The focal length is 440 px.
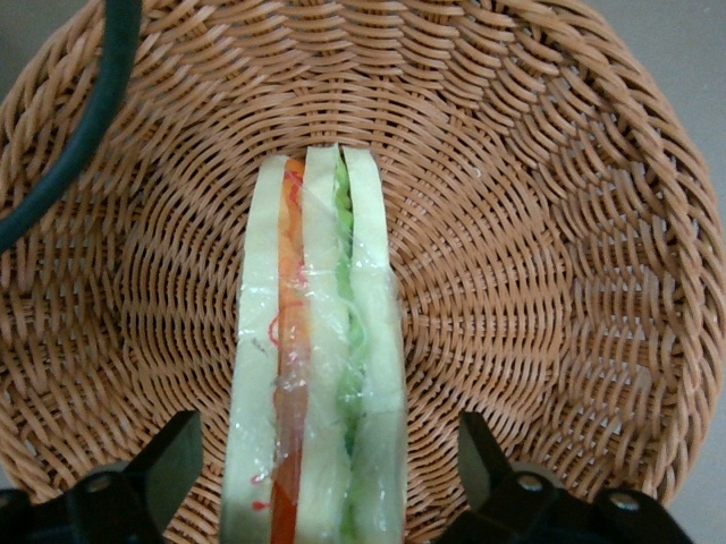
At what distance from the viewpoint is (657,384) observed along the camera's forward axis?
0.559ft

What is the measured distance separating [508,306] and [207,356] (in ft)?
0.478

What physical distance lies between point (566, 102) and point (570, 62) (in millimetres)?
14

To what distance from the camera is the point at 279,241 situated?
0.145 meters

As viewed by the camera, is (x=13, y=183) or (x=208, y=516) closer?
(x=13, y=183)

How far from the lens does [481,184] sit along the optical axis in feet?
0.634

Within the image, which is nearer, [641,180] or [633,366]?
[641,180]

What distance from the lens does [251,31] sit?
0.168 metres

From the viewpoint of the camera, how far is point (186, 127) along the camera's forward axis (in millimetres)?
197

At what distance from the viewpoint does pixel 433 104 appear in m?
0.191

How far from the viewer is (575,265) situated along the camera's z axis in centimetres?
19.6

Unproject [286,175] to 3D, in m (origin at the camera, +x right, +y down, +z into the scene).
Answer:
(-0.029, -0.038, 0.162)

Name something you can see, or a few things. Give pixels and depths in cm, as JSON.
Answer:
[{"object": "sandwich", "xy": [319, 374], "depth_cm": 12.2}]

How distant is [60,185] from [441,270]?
0.145 metres

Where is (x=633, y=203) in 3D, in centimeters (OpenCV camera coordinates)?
(9.9, -2.8, 16.2)

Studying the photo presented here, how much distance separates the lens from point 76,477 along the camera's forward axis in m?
0.196

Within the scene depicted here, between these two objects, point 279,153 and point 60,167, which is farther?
point 279,153

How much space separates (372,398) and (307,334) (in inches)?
1.02
